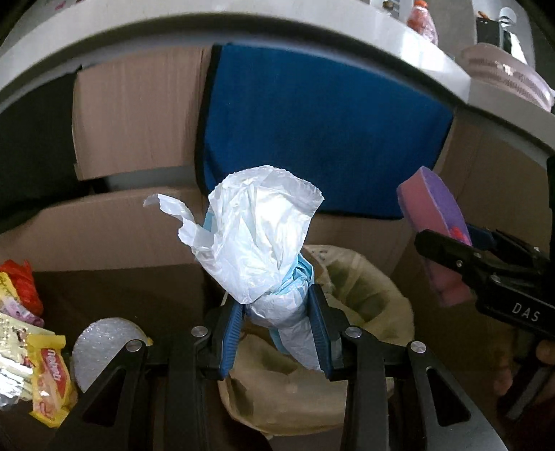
What's the depth to the crumpled white-and-blue wad @ (259, 240)?
Its depth is about 99 mm.
What's the depth to the trash bin @ (367, 301)?
Its depth is about 269 mm.
What's the depth to the silvery disc @ (105, 344)?
Its depth is about 153 mm.
